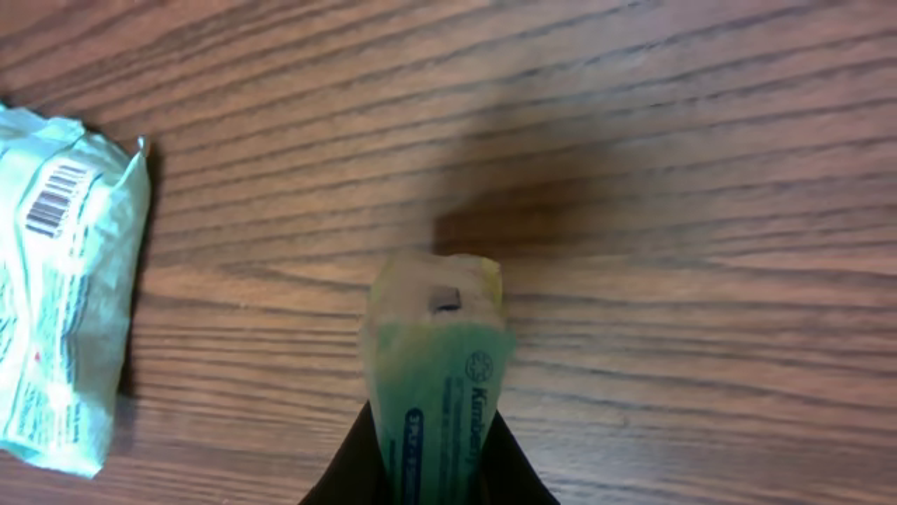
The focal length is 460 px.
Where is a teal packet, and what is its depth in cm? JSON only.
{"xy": [73, 183], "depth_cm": 14.2}
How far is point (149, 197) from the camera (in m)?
0.16
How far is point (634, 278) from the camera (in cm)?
13.0
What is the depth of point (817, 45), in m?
0.11
